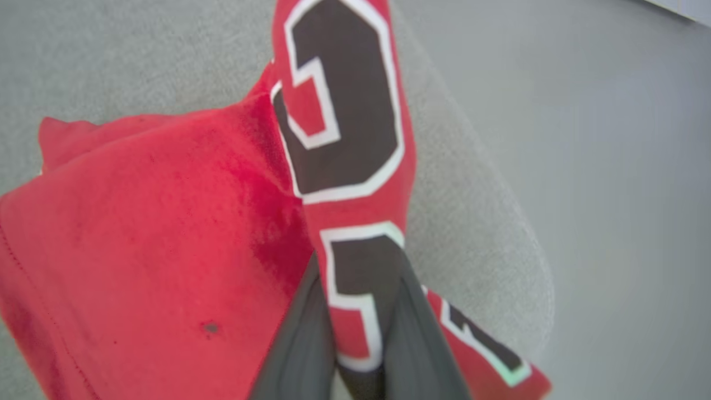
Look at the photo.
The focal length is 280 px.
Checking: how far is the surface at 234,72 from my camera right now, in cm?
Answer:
16.4
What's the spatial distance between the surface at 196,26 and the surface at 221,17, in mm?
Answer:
16
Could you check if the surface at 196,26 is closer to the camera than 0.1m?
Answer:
no
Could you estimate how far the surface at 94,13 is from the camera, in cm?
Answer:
15.9
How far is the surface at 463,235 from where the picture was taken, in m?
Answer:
0.177
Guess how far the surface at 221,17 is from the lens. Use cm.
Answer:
16.8
